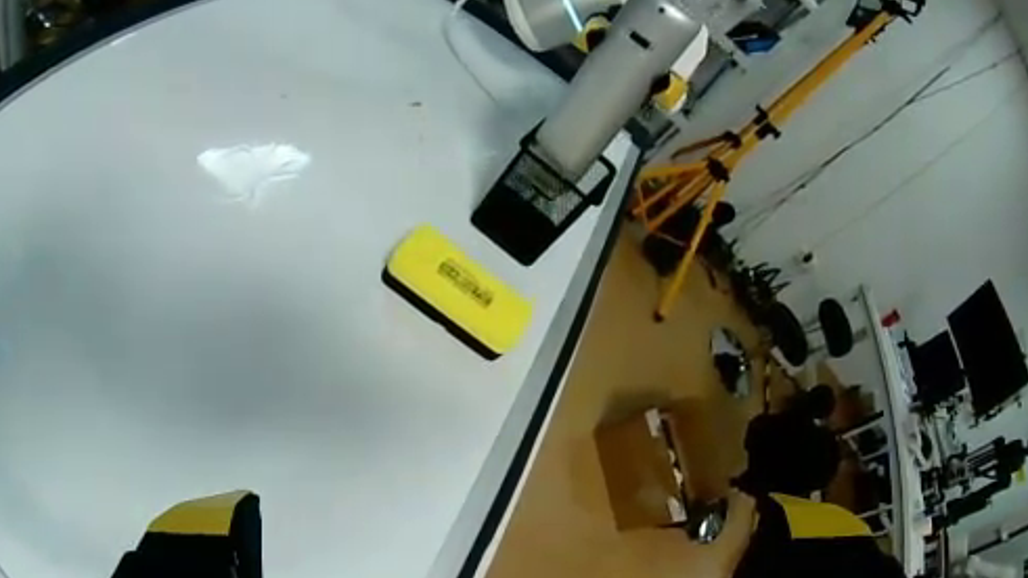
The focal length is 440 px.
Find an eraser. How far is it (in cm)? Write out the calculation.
Pixel: (457, 292)
Opposite edges: (395, 244), (519, 340)
Span in pixels = √((519 - 395)² + (340 - 244)²) = 157 px
Physical span ≈ 11.4 cm
Depth = focal length · physical span / span in pixels = 440 · 11.4 / 157 = 31.9 cm
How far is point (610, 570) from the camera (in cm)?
114.7
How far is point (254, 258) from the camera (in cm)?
26.7
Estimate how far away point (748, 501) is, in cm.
161.9
